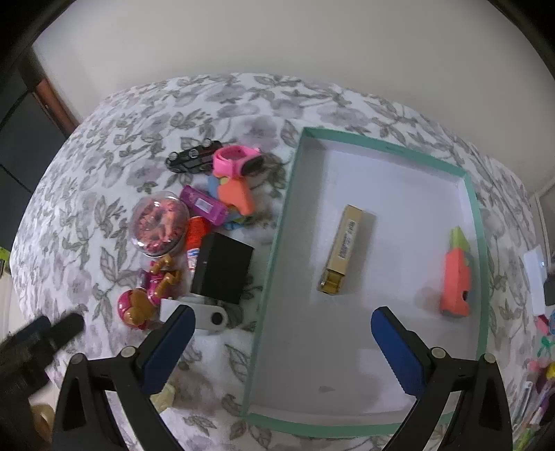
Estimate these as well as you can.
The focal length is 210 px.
please estimate depth for the point at (240, 403)
A. 15.0 cm
B. 24.1 cm
-> A
Compute the depth of the point at (280, 134) in camera coordinates.
A. 50.9 cm
B. 103.9 cm
C. 25.0 cm
-> C
How far would I have to move to get from the point at (130, 236) to the point at (240, 403) in a straight line?
A. 32.4 cm
B. 15.2 cm
C. 22.2 cm
-> C
